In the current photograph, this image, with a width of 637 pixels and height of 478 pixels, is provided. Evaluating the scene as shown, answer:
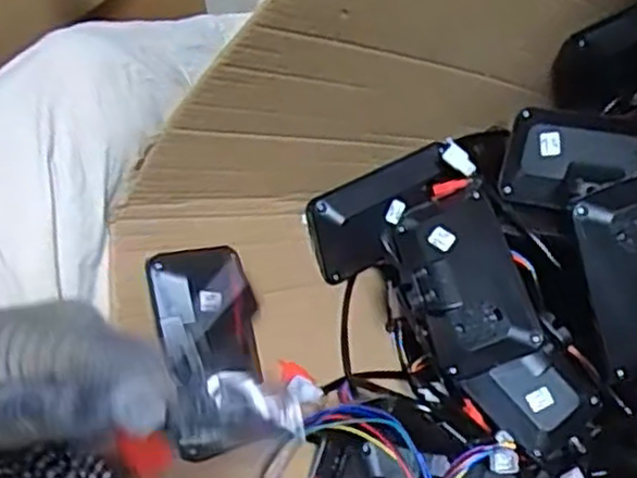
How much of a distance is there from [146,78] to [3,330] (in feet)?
1.021

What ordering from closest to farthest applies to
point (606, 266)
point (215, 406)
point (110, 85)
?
point (215, 406) < point (110, 85) < point (606, 266)

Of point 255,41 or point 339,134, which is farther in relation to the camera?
point 339,134

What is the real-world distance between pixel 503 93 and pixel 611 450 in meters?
0.342

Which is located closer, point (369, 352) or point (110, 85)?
point (110, 85)

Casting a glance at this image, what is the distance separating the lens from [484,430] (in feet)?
2.164

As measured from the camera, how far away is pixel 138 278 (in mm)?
595

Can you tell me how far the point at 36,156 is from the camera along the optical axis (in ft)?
1.767

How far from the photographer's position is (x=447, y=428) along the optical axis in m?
0.648

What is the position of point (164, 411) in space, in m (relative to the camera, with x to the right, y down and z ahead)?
(-0.061, 0.069, 0.309)

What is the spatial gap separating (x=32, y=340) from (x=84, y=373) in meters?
0.027

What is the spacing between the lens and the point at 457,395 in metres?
0.695

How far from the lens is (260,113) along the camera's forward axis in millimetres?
586

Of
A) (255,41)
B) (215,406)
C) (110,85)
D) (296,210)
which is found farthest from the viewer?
(296,210)

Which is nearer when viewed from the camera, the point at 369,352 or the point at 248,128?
the point at 248,128

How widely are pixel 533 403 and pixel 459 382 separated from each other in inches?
2.59

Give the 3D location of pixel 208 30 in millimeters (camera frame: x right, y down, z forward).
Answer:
(-99, -186, 717)

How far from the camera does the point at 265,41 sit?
505mm

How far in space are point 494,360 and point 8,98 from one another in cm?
43.0

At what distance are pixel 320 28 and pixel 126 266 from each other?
0.732ft

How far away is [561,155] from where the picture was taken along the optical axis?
0.697 m

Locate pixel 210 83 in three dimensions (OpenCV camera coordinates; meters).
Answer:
(-0.071, -0.102, 0.520)

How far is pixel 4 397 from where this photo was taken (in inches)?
12.33
